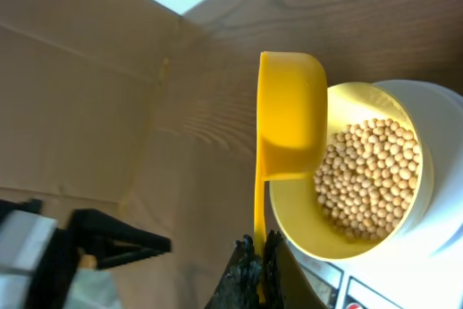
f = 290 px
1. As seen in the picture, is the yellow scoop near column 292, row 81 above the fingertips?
Yes.
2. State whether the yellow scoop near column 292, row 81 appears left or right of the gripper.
right
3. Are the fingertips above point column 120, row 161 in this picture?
No.
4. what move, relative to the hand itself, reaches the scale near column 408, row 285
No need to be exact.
Move the gripper 11 centimetres to the right, 9 centimetres down and 7 centimetres forward.
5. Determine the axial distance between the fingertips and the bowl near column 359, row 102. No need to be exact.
13 centimetres.
